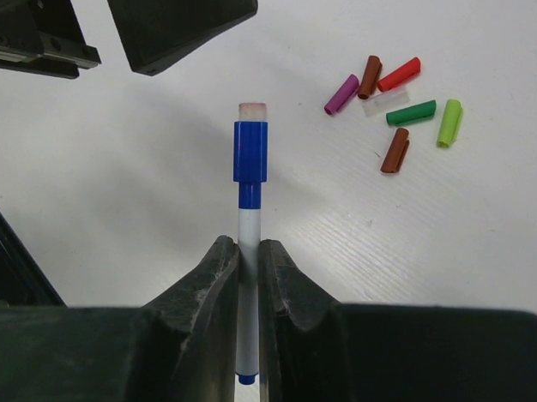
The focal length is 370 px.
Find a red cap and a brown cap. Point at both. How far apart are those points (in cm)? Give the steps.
Red cap: at (408, 71), depth ≈ 33.1 cm
Brown cap: at (401, 142), depth ≈ 31.4 cm
Offset in the image plane ≈ 6.9 cm
Depth offset = 33.1 - 31.4 = 1.7 cm
Straight-line distance = √(offset in the image plane² + depth offset²) = √(6.9² + 1.7²) = 7.1 cm
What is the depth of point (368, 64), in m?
0.34
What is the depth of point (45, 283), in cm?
37.5
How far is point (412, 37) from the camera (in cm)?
34.9
